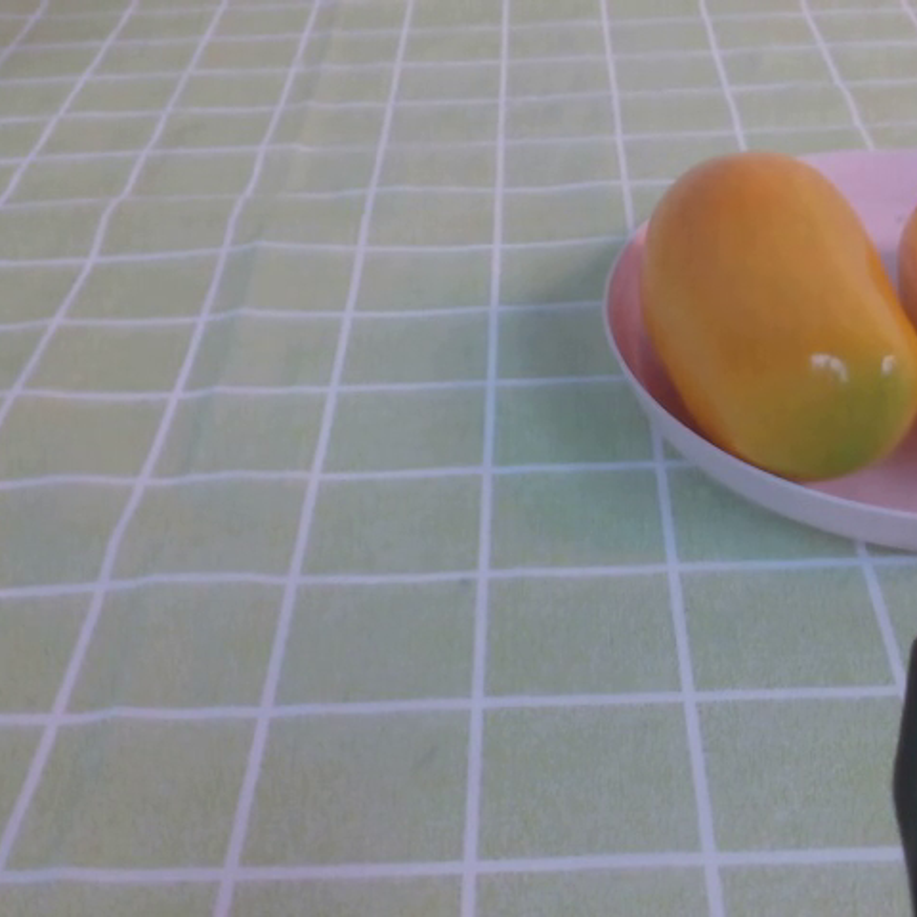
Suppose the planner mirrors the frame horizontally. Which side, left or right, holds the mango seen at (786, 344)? left
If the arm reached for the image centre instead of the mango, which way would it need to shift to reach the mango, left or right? right
